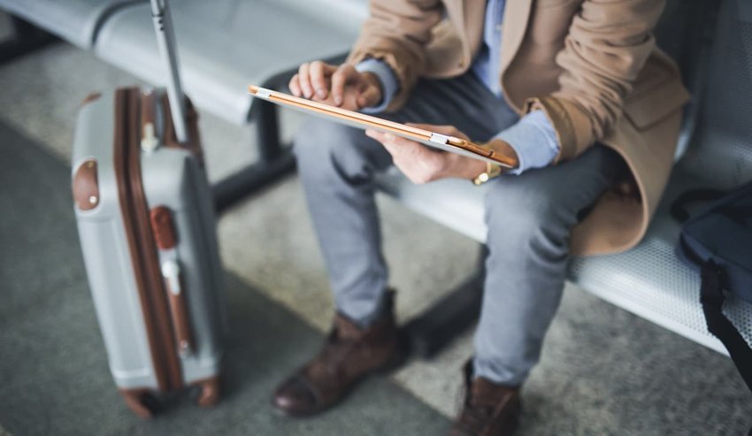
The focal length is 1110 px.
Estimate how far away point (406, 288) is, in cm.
171.6
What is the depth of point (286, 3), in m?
1.822
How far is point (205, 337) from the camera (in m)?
1.456
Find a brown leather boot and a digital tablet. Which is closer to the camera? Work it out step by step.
Brown leather boot: at (341, 363), depth ≈ 150.5 cm
Digital tablet: at (383, 127), depth ≈ 111.9 cm
Comparison: 111.9 < 150.5
Answer: digital tablet
